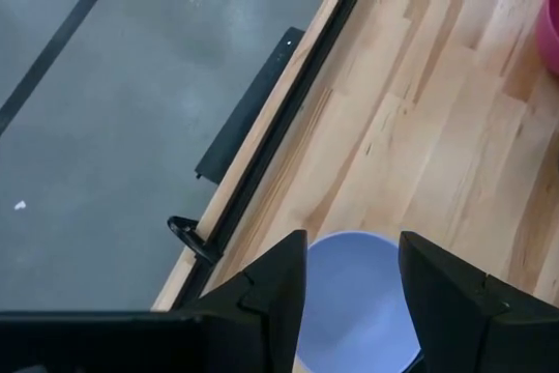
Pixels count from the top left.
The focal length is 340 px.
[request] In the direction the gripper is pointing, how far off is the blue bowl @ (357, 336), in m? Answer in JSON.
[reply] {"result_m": 0.203}
